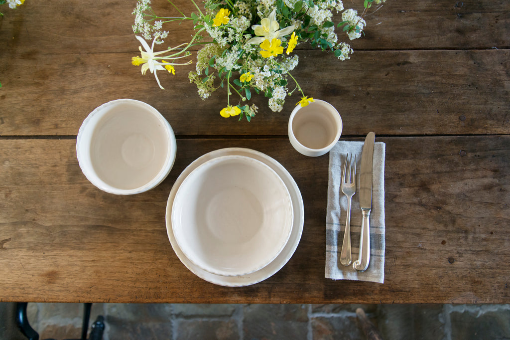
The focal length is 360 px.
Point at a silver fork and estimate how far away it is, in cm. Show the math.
Location: (349, 193)
Endpoints: (345, 264), (351, 154)
Size in the image = √((351 − 345)² + (264 − 154)²) = 110 px
Actual size ≈ 19.9 cm
Depth = focal length × actual size / size in the image = 360 × 19.9 / 110 = 65.1 cm
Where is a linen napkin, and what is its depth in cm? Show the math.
Location: (356, 215)
Endpoints: (354, 279), (355, 141)
Size in the image = √((355 − 354)² + (279 − 141)²) = 138 px
Actual size ≈ 24.7 cm
Depth = focal length × actual size / size in the image = 360 × 24.7 / 138 = 64.4 cm
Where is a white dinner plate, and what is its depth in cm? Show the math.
Location: (287, 249)
Endpoints: (232, 286), (254, 150)
Size in the image = √((254 − 232)² + (286 − 150)²) = 138 px
Actual size ≈ 23.3 cm
Depth = focal length × actual size / size in the image = 360 × 23.3 / 138 = 60.8 cm
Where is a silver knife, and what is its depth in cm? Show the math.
Location: (365, 203)
Endpoints: (362, 271), (368, 132)
Size in the image = √((368 − 362)² + (271 − 132)²) = 139 px
Actual size ≈ 24.7 cm
Depth = focal length × actual size / size in the image = 360 × 24.7 / 139 = 64.0 cm
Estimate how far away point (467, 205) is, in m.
0.662
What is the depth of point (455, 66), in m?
0.691
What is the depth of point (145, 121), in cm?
65.1
